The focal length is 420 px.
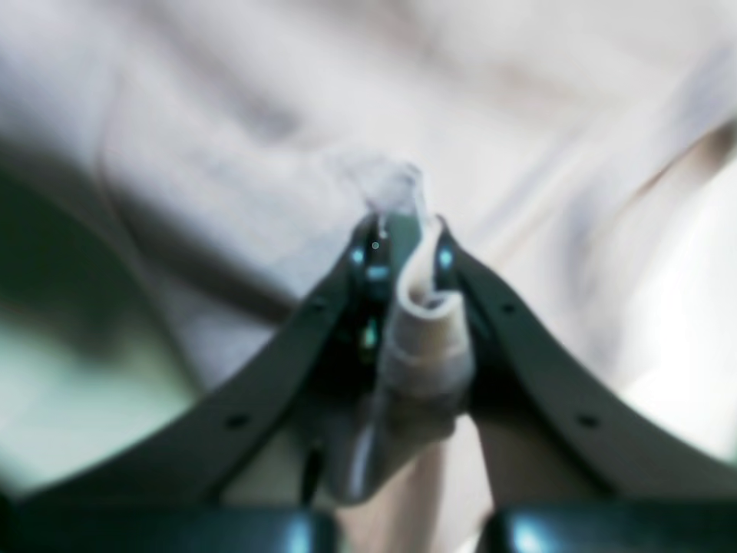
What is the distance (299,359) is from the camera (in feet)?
0.242

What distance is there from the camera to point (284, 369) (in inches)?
2.81

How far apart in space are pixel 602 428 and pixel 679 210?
0.295m

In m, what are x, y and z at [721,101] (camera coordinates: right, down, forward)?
(0.261, -0.130, 0.282)

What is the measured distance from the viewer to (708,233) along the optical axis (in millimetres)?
277

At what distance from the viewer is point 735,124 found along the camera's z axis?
28.4cm

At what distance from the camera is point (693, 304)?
27.4 centimetres

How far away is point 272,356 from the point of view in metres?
0.075

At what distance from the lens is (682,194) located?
273 millimetres

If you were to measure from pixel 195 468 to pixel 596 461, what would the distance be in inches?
1.87

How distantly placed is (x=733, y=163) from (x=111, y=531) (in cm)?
39.8

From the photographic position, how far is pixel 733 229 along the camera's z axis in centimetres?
28.2

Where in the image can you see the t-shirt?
(231, 114)

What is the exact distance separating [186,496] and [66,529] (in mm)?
10

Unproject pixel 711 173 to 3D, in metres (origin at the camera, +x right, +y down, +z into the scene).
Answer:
(0.250, -0.075, 0.279)
